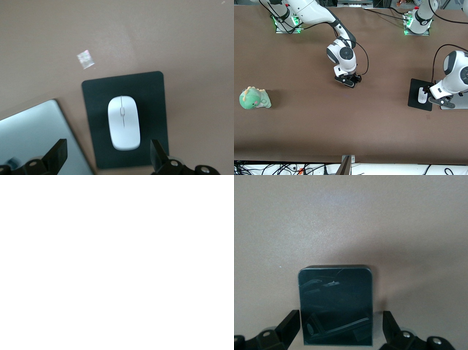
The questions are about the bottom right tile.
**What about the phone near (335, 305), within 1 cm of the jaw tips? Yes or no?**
No

